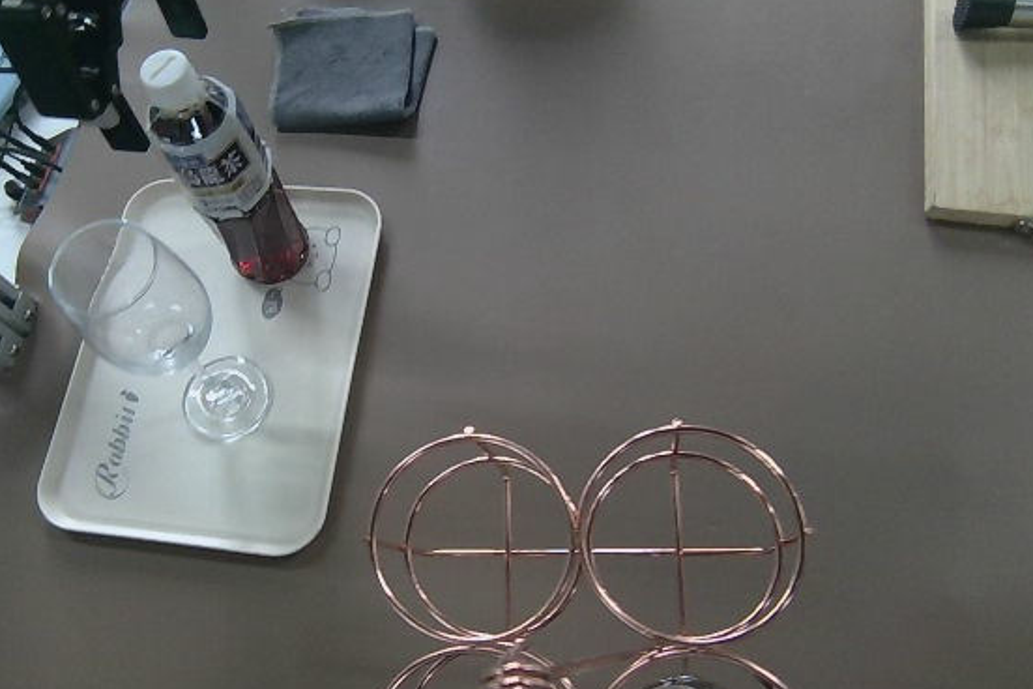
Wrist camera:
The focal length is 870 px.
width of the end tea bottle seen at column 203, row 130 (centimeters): 5.8
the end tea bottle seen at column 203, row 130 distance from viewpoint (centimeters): 53.7
